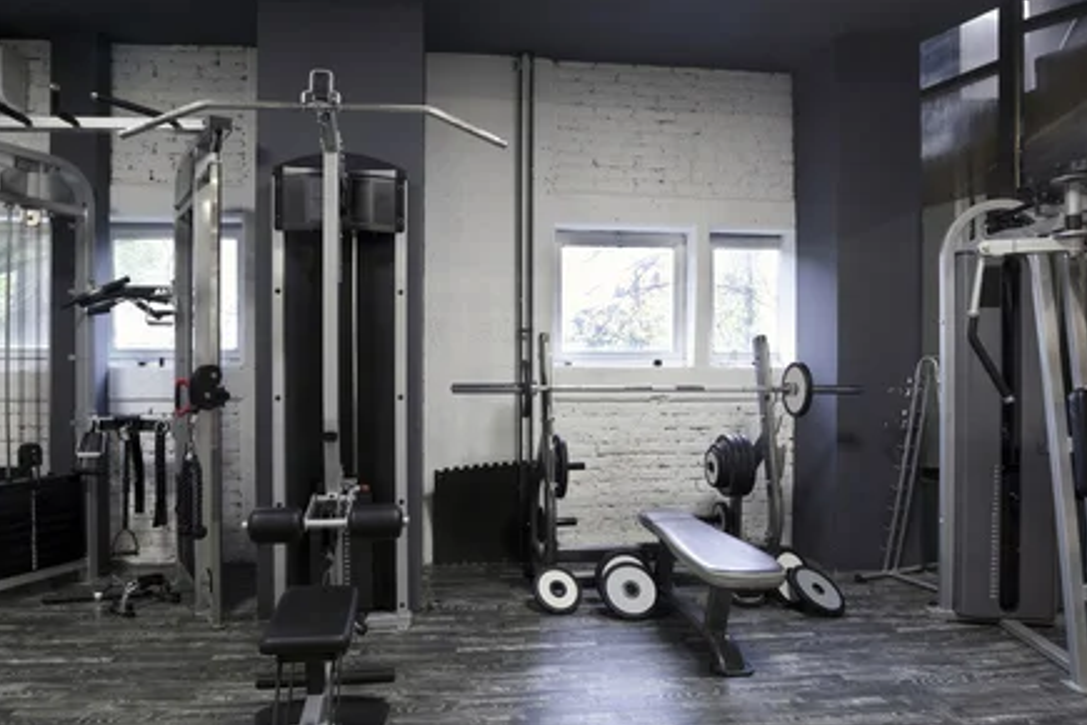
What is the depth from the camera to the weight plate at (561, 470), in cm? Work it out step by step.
Edges: (558, 435), (561, 498)
True size across the view ≈ 32.7 cm
Size in the image = √((561 − 558)² + (498 − 435)²) = 63 px
Focal length ≈ 760 px
Depth = focal length × true size ÷ size in the image = 760 × 32.7 ÷ 63 = 394.5 cm
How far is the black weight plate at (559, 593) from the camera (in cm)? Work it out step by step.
Edges: (533, 590), (581, 590)
True size across the view ≈ 23.2 cm
Size in the image = 581 − 533 = 48 px
Depth = focal length × true size ÷ size in the image = 760 × 23.2 ÷ 48 = 367.3 cm
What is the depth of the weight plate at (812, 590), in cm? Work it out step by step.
Edges: (786, 577), (845, 605)
True size across the view ≈ 31.5 cm
Size in the image = √((845 − 786)² + (605 − 577)²) = 65 px
Depth = focal length × true size ÷ size in the image = 760 × 31.5 ÷ 65 = 368.3 cm
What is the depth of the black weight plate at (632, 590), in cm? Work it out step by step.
Edges: (599, 590), (658, 590)
True size across the view ≈ 27.8 cm
Size in the image = 658 − 599 = 59 px
Depth = focal length × true size ÷ size in the image = 760 × 27.8 ÷ 59 = 358.1 cm
